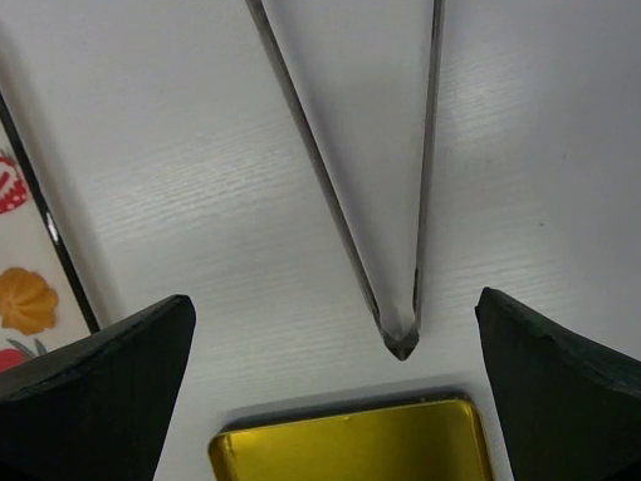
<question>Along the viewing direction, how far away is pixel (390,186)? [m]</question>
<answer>Estimated at 0.274 meters.</answer>
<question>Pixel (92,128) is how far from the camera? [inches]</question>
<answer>Depth: 11.5 inches.</answer>
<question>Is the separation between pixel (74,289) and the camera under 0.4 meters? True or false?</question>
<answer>True.</answer>
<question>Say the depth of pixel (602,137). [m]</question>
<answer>Somewhere near 0.250 meters.</answer>
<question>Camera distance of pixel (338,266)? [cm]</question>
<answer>It's 28.9 centimeters away.</answer>
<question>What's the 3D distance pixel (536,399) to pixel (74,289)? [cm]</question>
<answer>Around 28.1 centimeters, point to point.</answer>
